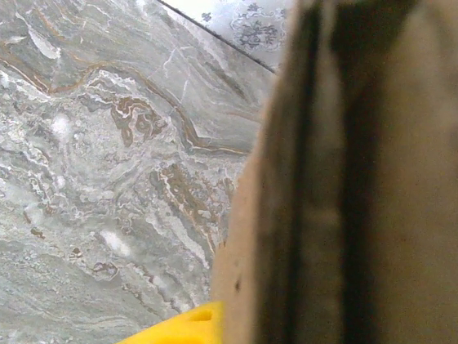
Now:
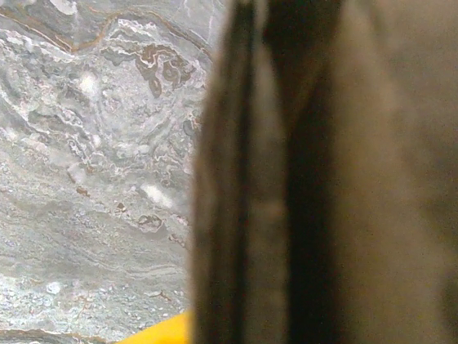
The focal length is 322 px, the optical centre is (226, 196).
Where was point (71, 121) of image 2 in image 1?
[36, 159]
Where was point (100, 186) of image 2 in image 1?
[57, 229]
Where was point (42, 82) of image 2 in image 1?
[11, 117]
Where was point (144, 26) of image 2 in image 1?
[123, 80]
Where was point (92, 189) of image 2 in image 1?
[48, 232]
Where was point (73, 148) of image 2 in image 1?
[35, 187]
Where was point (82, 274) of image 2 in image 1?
[22, 323]
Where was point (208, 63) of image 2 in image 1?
[180, 120]
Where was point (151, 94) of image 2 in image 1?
[122, 142]
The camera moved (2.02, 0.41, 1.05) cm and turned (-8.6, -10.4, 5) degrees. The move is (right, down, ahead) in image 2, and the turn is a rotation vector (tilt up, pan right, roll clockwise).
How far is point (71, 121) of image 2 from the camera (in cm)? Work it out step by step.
Same point in image 1: (36, 159)
Lens distortion: small
Corrected for the turn = (36, 159) rotated by (8.6, 10.4, -5) degrees = (100, 128)
Shift in x = 100 - 71 = 29 px
Pixels from centre = 100 - 226 = -126 px
Depth = (focal length · move right - pixels from centre · move ahead) / shift = (322 · 2.02 - (-126) · 1.05) / 29 = (650.44 - (-132.3)) / 29 = 782.74 / 29 = 27.0 cm
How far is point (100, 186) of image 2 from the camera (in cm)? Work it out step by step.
Same point in image 1: (57, 229)
Lens distortion: small
Corrected for the turn = (57, 229) rotated by (8.6, 10.4, -5) degrees = (128, 191)
Shift in x = 128 - 100 = 28 px
Pixels from centre = 128 - 226 = -98 px
Depth = (focal length · move right - pixels from centre · move ahead) / shift = (322 · 2.02 - (-98) · 1.05) / 28 = (650.44 - (-102.9)) / 28 = 753.34 / 28 = 26.9 cm
